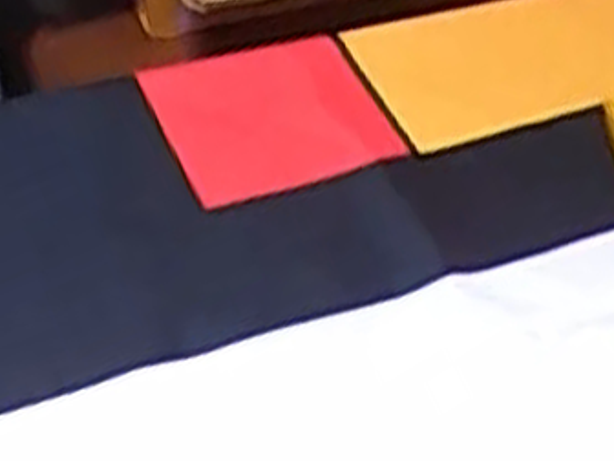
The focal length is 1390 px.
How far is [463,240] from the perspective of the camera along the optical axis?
19.61 inches

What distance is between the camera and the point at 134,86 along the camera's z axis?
0.567 metres

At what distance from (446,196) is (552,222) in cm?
4.1

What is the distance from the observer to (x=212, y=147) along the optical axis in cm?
53.4

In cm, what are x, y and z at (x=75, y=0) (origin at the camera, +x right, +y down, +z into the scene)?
(-18.3, -18.1, 112.5)

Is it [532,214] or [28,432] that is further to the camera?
[532,214]

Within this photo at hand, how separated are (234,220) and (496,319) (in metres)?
0.104

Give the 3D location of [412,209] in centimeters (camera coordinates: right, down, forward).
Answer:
(3.9, -0.8, 51.3)

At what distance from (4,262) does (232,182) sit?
0.089 meters

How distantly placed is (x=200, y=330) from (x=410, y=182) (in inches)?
4.40

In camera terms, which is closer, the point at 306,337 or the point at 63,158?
the point at 306,337

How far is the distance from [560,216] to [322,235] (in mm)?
88

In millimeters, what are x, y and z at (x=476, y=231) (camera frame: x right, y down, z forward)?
(61, 0, 502)

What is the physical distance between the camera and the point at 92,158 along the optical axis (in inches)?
20.81

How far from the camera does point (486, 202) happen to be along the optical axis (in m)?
0.518

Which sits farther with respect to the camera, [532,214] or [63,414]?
[532,214]

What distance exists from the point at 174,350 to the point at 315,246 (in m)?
0.072

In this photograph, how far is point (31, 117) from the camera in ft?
1.782

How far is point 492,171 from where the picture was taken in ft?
1.756

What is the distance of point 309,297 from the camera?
0.475 m

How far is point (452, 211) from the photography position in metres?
0.512
